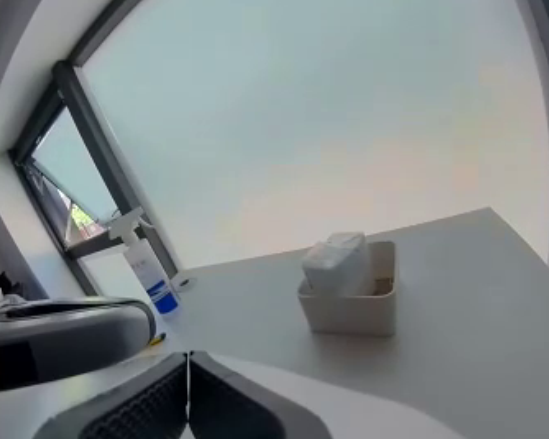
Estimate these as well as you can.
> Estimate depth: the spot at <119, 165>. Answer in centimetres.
94.2
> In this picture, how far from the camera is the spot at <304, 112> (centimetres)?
78.4
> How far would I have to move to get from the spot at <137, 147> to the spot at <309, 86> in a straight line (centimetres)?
73.0
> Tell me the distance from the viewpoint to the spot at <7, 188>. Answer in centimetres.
99.2
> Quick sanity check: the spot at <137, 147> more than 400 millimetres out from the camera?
Yes.
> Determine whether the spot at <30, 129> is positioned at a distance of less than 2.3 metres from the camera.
Yes.
